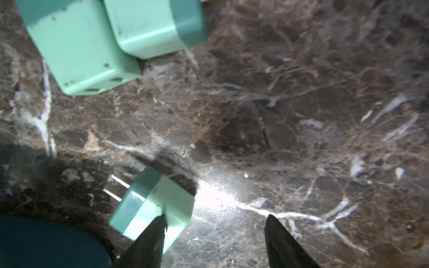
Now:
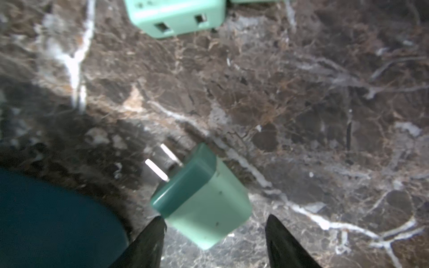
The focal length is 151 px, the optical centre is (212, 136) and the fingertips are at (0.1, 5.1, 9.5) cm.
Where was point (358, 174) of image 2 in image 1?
[285, 168]
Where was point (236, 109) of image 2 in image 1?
[170, 135]
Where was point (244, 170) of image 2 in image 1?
[190, 181]
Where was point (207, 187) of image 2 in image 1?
[146, 203]
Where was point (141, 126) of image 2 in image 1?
[102, 161]
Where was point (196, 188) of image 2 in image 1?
[139, 205]
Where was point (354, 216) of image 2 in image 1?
[294, 205]
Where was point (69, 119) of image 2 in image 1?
[46, 166]
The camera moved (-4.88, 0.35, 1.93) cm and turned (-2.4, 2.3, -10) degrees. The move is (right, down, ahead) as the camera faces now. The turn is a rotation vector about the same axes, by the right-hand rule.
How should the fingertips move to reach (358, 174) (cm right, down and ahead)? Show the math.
In image 1: (285, 168)
Lens distortion: small
With the camera's turn undone = (285, 168) rotated by (2.4, -2.3, 10) degrees = (271, 172)
Disparity in x = 271 - 358 = -87 px
Pixels from centre = 271 - 212 = 59 px
Depth = (focal length · move right - pixels from centre · move ahead) / disparity = (151 · (-4.88) - 59 · 1.93) / (-87) = (-736.88 - 113.87) / (-87) = -850.75 / (-87) = 9.8 cm
Right of the camera ≈ 9.6 cm
Down from the camera ≈ 2.3 cm
Offset = (right, down, depth) - fingertips = (9.6, 2.3, 9.8) - (0.1, 5.1, 9.5) = (9.5, -2.8, 0.3) cm
If I closed now, would that point be between the fingertips? no
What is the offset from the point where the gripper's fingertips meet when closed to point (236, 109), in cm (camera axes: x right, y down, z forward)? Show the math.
In image 1: (170, 135)
Lens distortion: small
With the camera's turn undone = (170, 135) rotated by (2.4, -2.3, 10) degrees = (165, 121)
Disparity in x = 165 - 236 = -71 px
Pixels from centre = 165 - 212 = -47 px
Depth = (focal length · move right - pixels from centre · move ahead) / disparity = (151 · (-4.88) - (-47) · 1.93) / (-71) = (-736.88 - (-90.71)) / (-71) = -646.17 / (-71) = 9.1 cm
Right of the camera = (x - centre x) · depth / focal length = (236 - 212) · 9.1 / 151 = 1.4 cm
Down from the camera = (y - centre y) · depth / focal length = (109 - 136) · 9.1 / 151 = -1.6 cm
Offset = (right, down, depth) - fingertips = (1.4, -1.6, 9.1) - (0.1, 5.1, 9.5) = (1.3, -6.7, -0.4) cm
If I closed now, would that point be between the fingertips? no
